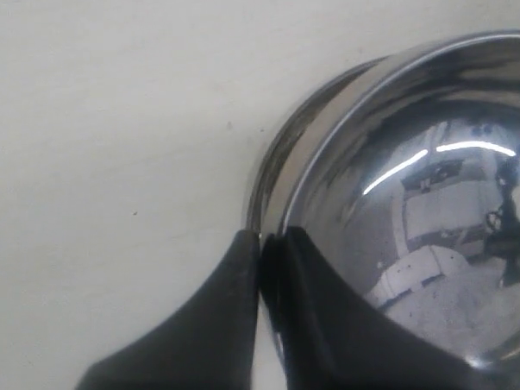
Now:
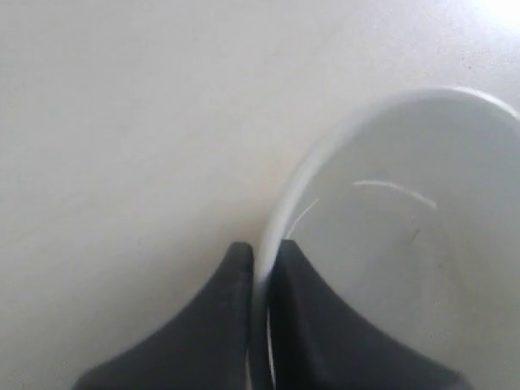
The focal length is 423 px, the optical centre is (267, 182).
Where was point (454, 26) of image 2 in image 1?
out of view
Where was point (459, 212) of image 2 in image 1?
out of view
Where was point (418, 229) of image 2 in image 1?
out of view
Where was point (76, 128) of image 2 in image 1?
out of view
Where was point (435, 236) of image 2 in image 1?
out of view
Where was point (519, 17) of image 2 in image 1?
out of view
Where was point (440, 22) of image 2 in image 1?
out of view
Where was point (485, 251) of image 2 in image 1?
out of view
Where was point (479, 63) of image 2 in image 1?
out of view
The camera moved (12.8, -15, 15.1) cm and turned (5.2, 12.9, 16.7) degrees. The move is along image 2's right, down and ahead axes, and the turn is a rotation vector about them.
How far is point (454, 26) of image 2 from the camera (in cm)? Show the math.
In image 1: out of view, so can't triangulate
Depth ≈ 19.6 cm
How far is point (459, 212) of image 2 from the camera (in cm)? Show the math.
In image 1: out of view, so can't triangulate
Depth ≈ 18.1 cm
